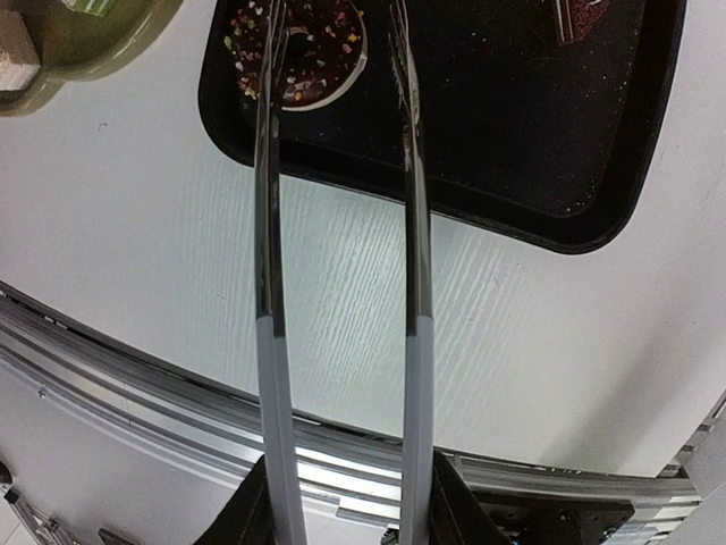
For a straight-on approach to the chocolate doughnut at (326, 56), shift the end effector 1.1 cm to the left and 10.6 cm up.
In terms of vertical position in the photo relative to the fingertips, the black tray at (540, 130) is further up.
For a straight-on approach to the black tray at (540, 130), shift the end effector 10.3 cm to the right and 7.5 cm up.
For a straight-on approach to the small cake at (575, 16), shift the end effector 10.7 cm to the right and 13.6 cm up.
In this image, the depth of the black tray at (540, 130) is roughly 18.6 cm.
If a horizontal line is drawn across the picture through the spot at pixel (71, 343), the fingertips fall below it.
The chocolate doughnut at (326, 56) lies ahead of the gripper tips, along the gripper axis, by 12.6 cm.
